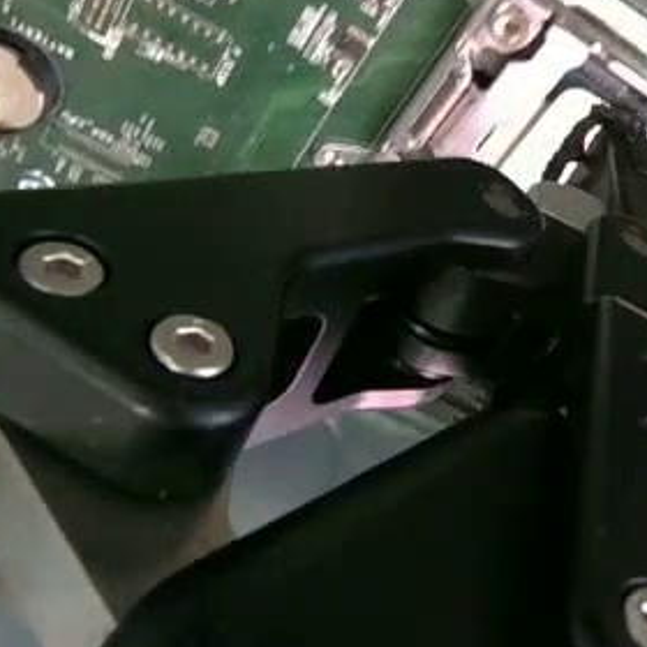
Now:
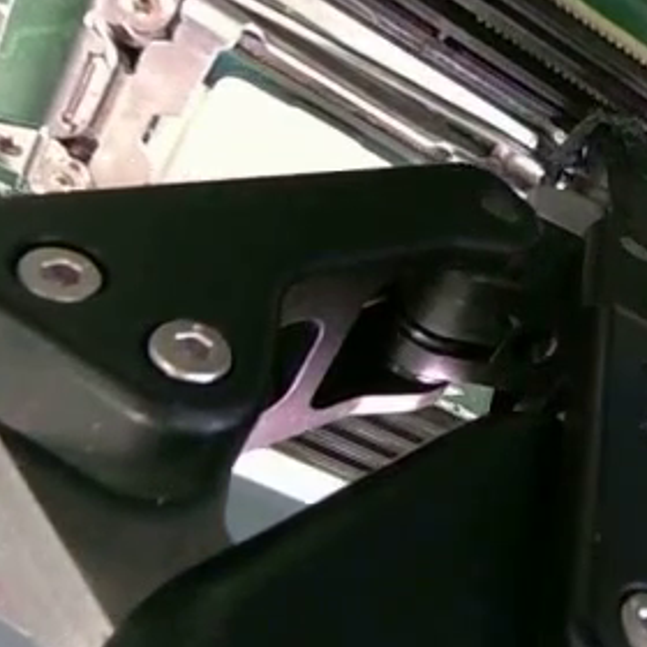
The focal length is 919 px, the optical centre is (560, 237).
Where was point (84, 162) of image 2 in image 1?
hidden
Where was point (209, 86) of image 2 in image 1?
[552, 98]
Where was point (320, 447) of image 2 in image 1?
hidden
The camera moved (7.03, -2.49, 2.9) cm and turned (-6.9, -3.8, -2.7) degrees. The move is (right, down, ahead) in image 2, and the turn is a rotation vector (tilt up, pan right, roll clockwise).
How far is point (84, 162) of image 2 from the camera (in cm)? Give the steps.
Match in image 1: hidden, so can't triangulate
Depth ≈ 16.7 cm
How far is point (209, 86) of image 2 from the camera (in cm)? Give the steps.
Match in image 1: (552, 98)
Lens distortion: small
Corrected for the turn = (552, 98) rotated by (6.9, 3.8, 2.7) degrees = (623, -17)
Disparity in x = 623 - 209 = 414 px
Pixels from centre = 623 - 560 = 63 px
Depth = (focal length × move right - pixels from centre × move ahead) / disparity = (919 × 7.03 - 63 × 2.9) / 414 = (6460.57 - 182.7) / 414 = 6277.87 / 414 = 15.2 cm
